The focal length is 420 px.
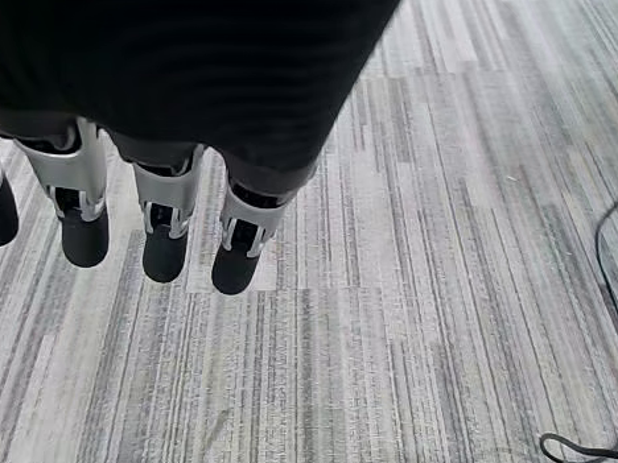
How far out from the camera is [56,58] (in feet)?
0.149

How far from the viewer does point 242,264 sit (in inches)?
5.07

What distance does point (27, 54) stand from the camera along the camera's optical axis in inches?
1.75

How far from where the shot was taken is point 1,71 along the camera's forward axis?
0.151ft

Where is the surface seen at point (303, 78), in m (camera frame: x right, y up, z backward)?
(-0.001, 0.019, -0.051)

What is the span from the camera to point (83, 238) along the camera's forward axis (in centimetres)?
14.5

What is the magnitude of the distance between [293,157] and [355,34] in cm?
2.5

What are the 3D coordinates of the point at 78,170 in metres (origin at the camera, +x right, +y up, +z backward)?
(-0.055, 0.015, -0.097)

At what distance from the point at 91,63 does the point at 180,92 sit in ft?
0.033

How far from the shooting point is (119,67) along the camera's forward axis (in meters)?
0.047

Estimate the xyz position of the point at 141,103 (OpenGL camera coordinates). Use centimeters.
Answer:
(-2.1, 1.6, -5.2)

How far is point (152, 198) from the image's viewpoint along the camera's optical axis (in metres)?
0.112

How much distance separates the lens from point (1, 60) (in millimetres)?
45

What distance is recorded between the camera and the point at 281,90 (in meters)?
0.053
